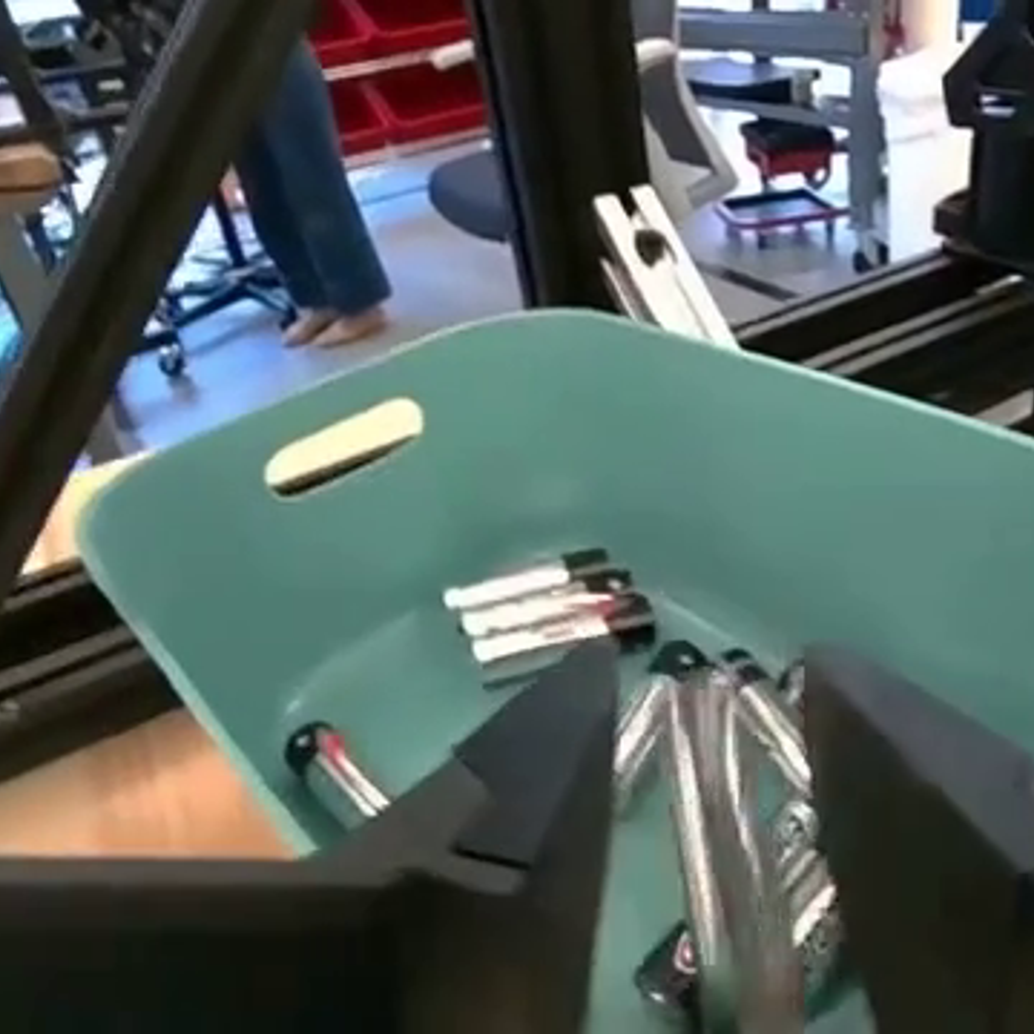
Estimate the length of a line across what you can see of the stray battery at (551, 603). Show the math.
Actual span ≈ 5.0 cm
Edges: (460, 626), (632, 583)
Apparent span = √((632 - 460)² + (626 - 583)²) = 177 px
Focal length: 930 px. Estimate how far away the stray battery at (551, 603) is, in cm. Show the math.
Distance = focal length × actual span / apparent span = 930 × 5.0 / 177 = 26.3 cm
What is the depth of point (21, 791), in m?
0.245
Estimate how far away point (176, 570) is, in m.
0.217
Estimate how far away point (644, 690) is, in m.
0.232
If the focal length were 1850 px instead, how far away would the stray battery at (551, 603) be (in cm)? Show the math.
Distance = focal length × actual span / apparent span = 1850 × 5.0 / 177 = 52.3 cm
